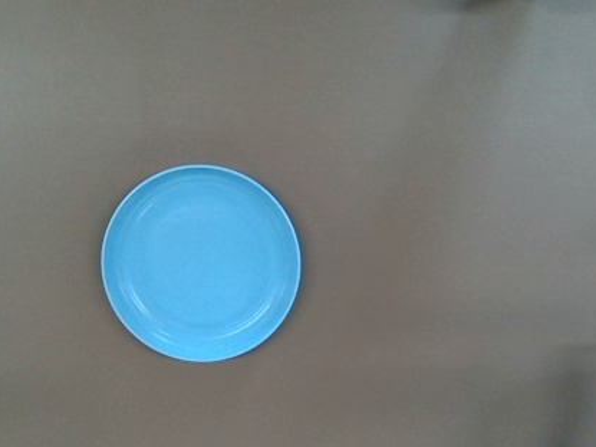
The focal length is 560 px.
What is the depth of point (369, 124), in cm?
54.5
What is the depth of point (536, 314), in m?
0.582
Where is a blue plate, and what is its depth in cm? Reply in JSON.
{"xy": [201, 245], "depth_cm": 56.4}
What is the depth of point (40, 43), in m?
0.533
